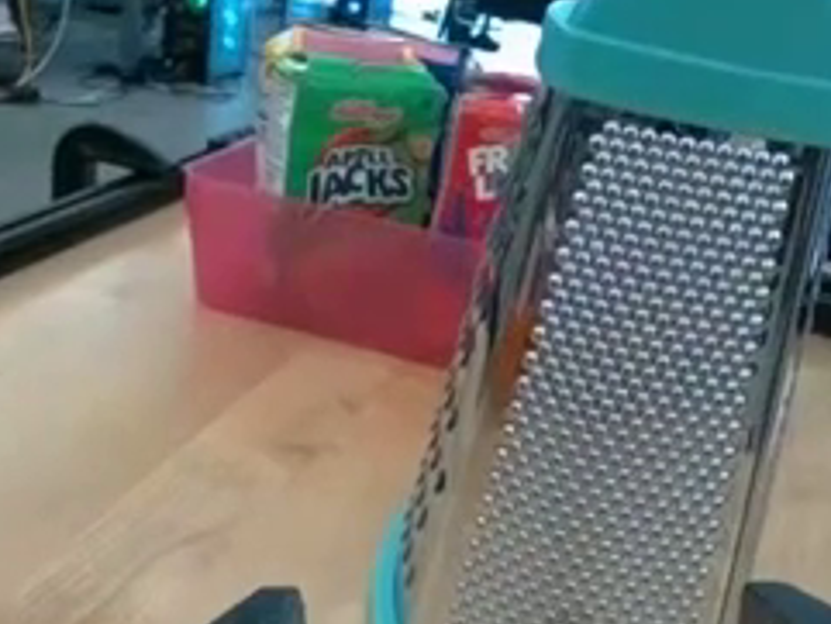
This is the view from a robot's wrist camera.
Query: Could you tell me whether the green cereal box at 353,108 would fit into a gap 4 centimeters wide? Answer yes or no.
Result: No
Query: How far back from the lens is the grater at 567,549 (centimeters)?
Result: Along the camera's viewing axis, the grater at 567,549 is 30.5 centimeters out.
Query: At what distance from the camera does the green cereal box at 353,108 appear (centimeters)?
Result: The camera sees the green cereal box at 353,108 at a depth of 53.4 centimeters.
